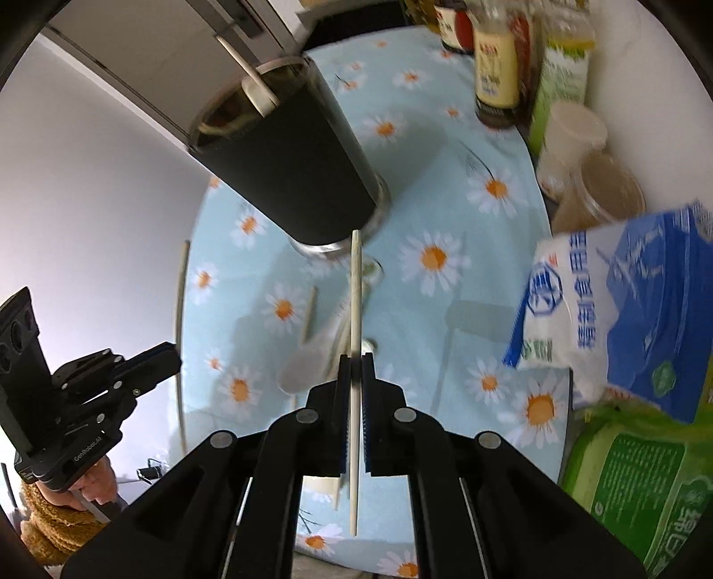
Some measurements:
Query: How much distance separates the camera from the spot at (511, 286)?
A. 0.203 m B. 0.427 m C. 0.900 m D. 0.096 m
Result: A. 0.203 m
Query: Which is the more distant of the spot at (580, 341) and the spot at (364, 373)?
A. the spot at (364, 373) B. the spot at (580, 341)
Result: B. the spot at (580, 341)
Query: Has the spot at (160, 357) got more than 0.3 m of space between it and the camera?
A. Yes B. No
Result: B. No
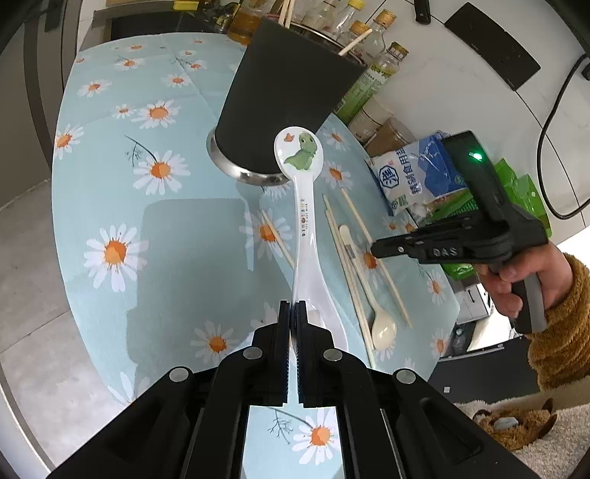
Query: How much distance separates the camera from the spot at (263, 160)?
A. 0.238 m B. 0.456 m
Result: A. 0.238 m
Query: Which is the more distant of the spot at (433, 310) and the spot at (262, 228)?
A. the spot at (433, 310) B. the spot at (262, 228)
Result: A. the spot at (433, 310)
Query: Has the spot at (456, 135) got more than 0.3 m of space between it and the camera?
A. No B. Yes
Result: A. No
